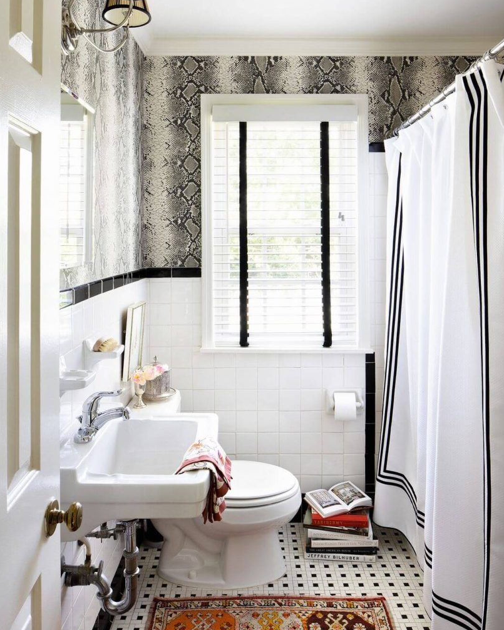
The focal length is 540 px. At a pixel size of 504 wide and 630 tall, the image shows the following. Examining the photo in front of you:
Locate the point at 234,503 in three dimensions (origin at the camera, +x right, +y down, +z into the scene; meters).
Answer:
(-0.07, 0.80, 2.29)

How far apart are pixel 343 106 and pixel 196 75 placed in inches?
31.7

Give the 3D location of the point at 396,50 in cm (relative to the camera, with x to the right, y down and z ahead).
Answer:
(77, -141, 290)

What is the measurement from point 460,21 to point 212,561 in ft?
9.31

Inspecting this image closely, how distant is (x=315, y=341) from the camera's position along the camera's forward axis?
300 cm

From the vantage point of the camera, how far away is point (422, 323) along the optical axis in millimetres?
2346

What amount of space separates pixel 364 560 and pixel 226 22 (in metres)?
2.71

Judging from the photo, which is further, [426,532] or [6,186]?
[426,532]

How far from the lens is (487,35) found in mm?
2814

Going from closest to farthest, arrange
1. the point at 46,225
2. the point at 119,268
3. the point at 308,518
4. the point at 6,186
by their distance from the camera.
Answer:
the point at 6,186 < the point at 46,225 < the point at 119,268 < the point at 308,518

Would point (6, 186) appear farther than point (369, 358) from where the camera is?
No

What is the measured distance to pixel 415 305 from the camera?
2.51 metres

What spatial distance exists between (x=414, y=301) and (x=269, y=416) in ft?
3.36

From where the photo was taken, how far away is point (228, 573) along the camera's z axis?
7.89ft

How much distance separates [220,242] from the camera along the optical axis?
2.99 metres

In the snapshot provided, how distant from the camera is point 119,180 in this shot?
2375mm

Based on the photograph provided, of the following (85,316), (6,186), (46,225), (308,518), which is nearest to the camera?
(6,186)

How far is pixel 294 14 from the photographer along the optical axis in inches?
102

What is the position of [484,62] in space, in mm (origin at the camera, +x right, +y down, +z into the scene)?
(731, -796, 1711)

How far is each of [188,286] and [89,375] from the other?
151 centimetres

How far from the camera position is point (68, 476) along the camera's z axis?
58.6 inches

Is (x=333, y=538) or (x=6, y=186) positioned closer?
(x=6, y=186)

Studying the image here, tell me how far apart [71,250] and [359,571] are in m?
1.96
